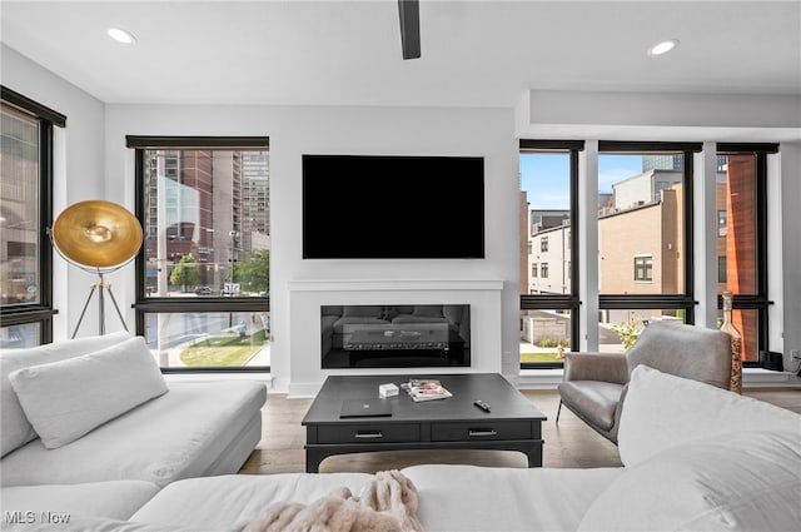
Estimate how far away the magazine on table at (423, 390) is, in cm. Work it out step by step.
Edges: (400, 385), (452, 396)
Actual span ≈ 31.1 cm
Apparent span = √((452 - 400)² + (396 - 385)²) = 53 px
Focal length ≈ 400 px
Distance from the camera = focal length × actual span / apparent span = 400 × 31.1 / 53 = 234.7 cm
